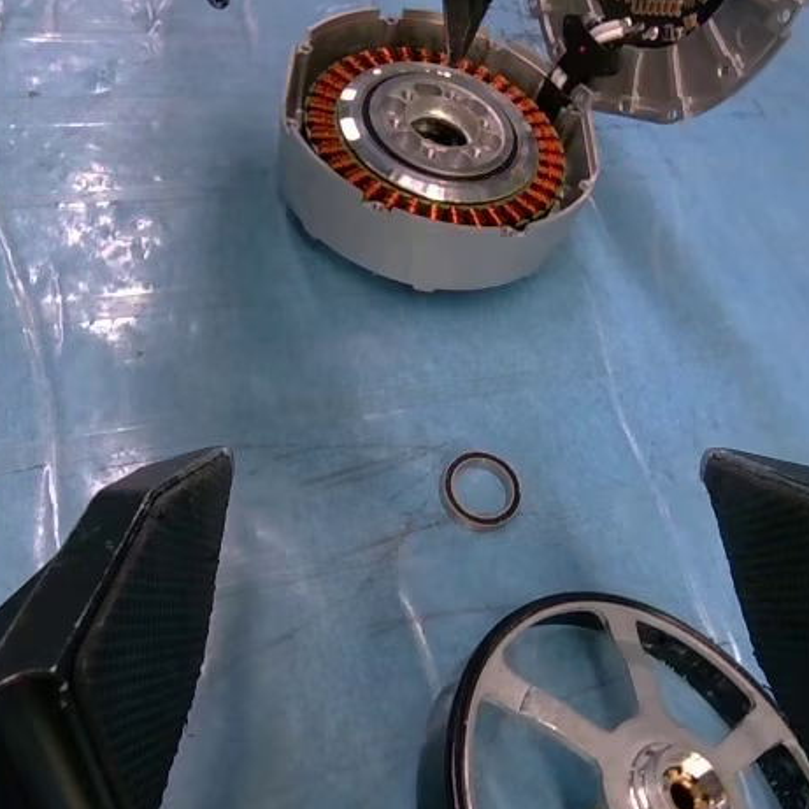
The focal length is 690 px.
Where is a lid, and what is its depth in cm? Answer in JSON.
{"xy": [697, 37], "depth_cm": 17.5}
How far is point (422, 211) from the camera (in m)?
0.183
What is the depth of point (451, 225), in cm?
17.1
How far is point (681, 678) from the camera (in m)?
0.156
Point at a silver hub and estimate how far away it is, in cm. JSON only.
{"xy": [427, 125], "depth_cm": 19.7}
